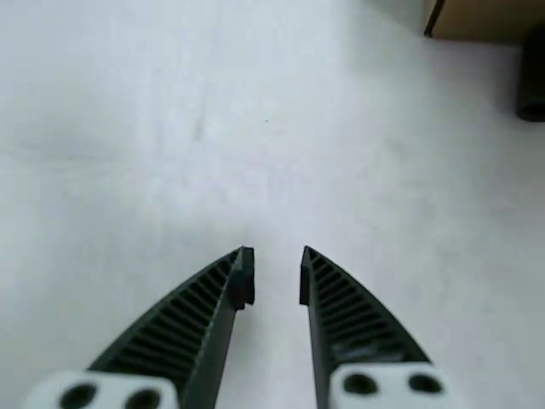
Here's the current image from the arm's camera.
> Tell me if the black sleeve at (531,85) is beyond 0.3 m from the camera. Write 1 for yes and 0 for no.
0
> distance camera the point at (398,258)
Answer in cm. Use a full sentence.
Measured from the camera, the point at (398,258) is 15.4 cm away.
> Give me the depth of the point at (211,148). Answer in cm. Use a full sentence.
The point at (211,148) appears at a camera distance of 17.5 cm.
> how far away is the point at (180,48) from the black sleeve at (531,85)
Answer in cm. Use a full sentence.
The straight-line distance between the black sleeve at (531,85) and the point at (180,48) is 15.8 cm.
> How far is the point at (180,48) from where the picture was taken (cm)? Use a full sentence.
The z-distance from the camera to the point at (180,48) is 19.3 cm.
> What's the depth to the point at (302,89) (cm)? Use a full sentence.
Along the camera's viewing axis, the point at (302,89) is 18.1 cm out.
